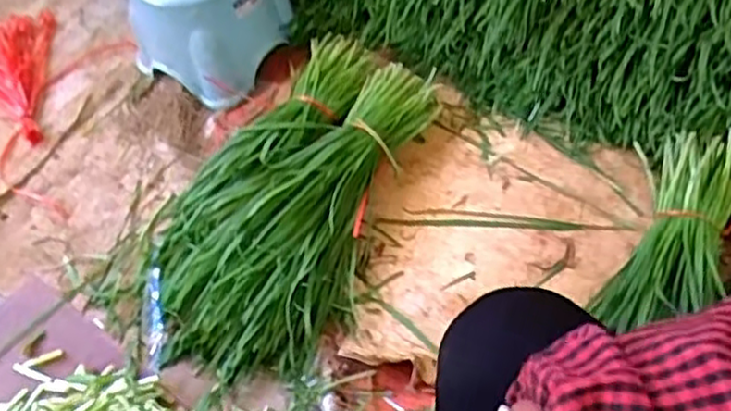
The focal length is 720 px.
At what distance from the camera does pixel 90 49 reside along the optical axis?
1.18 m

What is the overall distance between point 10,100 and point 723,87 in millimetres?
1002

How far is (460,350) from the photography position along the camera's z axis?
0.48 metres

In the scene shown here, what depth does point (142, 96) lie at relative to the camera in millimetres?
1109

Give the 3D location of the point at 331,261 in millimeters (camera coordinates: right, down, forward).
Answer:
(-43, 71, 904)

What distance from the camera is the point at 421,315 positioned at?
89.9cm

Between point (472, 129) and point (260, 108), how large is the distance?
0.32 m

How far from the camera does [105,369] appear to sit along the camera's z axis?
58.5 centimetres

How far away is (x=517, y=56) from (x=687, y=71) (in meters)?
0.23

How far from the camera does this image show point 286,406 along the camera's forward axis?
848 millimetres

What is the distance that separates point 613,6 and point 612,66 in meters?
0.08

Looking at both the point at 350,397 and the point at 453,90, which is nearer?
the point at 350,397

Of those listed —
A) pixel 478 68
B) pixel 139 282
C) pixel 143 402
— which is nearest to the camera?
pixel 143 402

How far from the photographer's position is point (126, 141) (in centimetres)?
107.1

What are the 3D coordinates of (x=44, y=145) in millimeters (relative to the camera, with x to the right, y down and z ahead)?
(-481, -89, 1074)

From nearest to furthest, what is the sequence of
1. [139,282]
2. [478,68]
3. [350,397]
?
[350,397] < [139,282] < [478,68]

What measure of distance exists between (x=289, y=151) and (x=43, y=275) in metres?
0.37

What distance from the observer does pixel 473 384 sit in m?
0.48

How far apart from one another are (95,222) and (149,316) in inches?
7.29

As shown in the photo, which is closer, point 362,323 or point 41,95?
point 362,323

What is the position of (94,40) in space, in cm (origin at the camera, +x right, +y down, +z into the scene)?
(-44.7, -27.3, 118.4)

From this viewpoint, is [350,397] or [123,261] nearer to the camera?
[350,397]

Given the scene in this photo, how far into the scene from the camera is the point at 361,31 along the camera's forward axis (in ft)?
3.63
